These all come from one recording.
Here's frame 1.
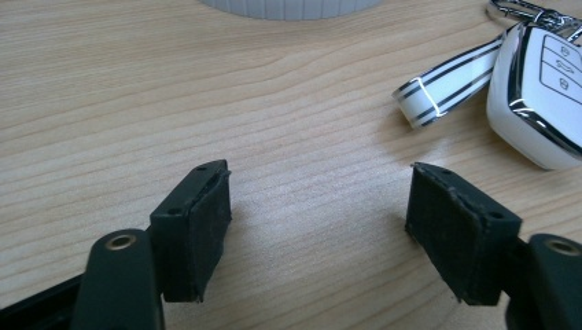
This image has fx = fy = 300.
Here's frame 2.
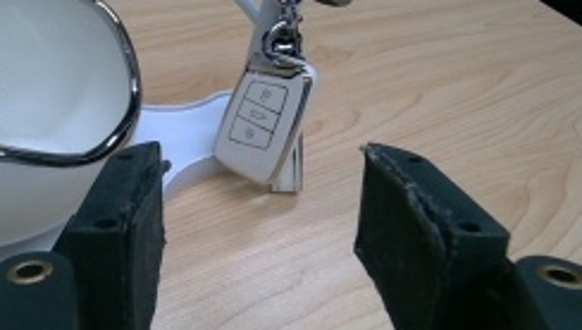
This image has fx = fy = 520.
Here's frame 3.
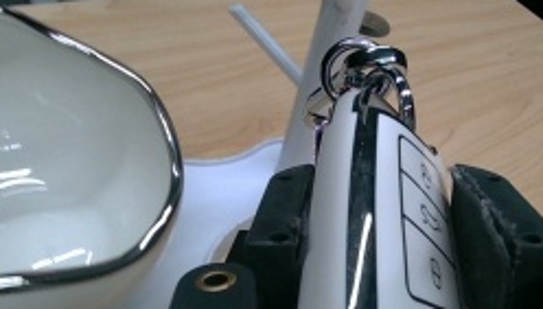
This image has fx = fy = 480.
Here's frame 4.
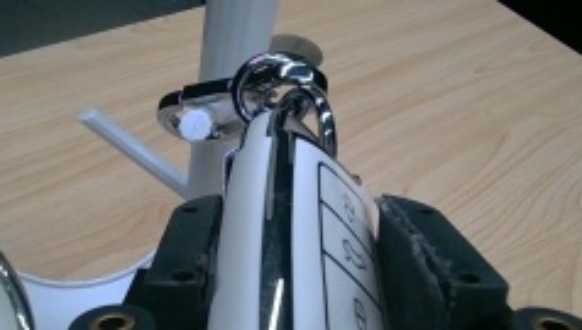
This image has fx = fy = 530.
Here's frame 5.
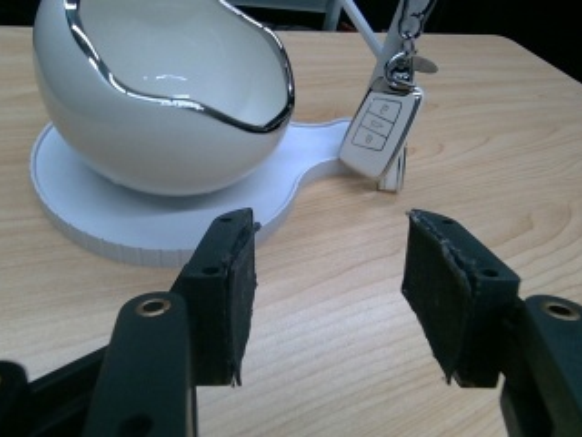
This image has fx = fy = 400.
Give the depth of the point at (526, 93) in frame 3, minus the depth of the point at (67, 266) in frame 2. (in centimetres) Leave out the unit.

37

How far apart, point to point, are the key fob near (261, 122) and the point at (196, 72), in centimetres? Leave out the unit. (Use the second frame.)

12

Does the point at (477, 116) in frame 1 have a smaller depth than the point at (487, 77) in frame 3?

yep

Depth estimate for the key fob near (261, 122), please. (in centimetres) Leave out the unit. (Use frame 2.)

26

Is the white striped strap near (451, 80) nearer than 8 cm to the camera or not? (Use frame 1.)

nope

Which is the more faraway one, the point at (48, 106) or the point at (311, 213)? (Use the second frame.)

point at (311, 213)

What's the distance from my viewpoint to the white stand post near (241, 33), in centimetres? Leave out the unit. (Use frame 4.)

15

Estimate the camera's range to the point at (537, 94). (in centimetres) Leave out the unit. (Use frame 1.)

10

